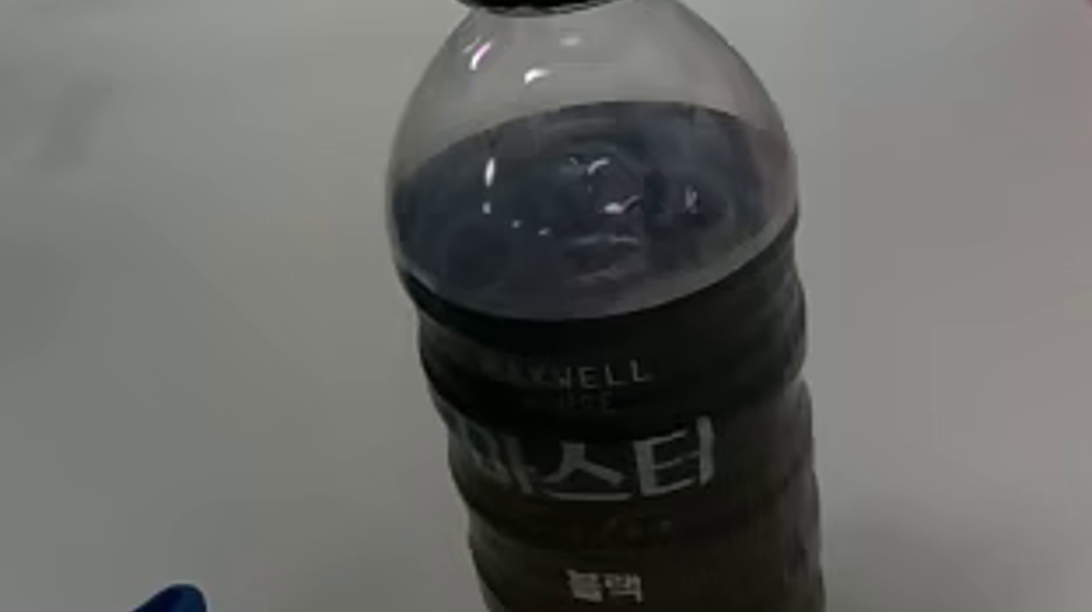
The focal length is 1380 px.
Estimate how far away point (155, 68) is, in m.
0.572
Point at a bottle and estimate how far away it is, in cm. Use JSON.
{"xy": [589, 232], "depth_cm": 20.2}
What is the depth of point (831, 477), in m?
0.341
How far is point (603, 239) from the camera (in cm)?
20.2
